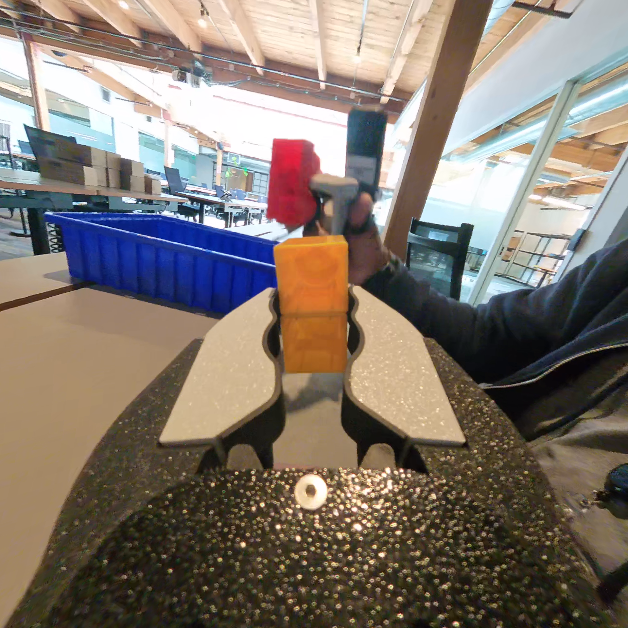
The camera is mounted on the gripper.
The red block at pixel (292, 183) has a depth from the camera of 20.1 centimeters.
Comparing the grey table at pixel (102, 357) with the dark sleeve at pixel (509, 333), the nearer to the camera is the grey table.
From the viewpoint of this photo, the blue bin at pixel (163, 261) is 41.9 centimeters away.
From the red block at pixel (292, 183) to the point at (234, 203) it is 460.0 centimeters.
